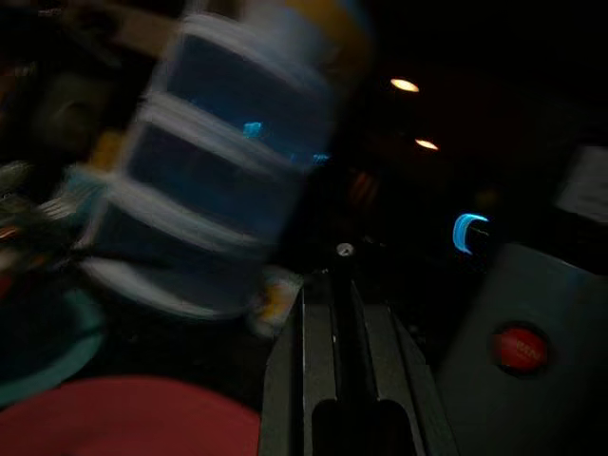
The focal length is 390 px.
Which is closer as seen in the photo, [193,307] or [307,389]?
[307,389]

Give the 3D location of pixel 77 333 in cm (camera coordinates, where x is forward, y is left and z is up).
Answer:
(31.1, 18.0, -8.9)

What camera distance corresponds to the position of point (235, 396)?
35.0 cm

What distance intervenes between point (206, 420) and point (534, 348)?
0.935ft

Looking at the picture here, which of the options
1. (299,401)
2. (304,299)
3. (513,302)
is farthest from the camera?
(513,302)

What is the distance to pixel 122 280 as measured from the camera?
0.453 m

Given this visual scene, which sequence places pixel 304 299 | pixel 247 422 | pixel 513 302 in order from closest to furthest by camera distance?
1. pixel 304 299
2. pixel 247 422
3. pixel 513 302

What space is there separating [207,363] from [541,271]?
0.341 m

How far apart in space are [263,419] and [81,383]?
243mm

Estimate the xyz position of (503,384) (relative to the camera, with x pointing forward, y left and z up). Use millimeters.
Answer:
(352, -185, -147)

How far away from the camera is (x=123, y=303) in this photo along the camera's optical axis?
0.432m

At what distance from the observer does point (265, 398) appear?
69mm

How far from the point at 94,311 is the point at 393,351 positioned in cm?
35.5

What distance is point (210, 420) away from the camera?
27.8 centimetres

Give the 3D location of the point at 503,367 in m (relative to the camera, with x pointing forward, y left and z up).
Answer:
(0.356, -0.187, -0.133)

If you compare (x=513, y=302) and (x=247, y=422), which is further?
(x=513, y=302)

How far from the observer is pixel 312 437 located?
0.063 meters

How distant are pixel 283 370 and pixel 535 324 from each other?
35.9 centimetres

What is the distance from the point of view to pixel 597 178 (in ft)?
1.531

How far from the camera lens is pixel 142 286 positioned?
0.458 meters

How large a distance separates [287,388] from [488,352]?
1.206 ft

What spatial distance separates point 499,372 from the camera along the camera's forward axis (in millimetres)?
359
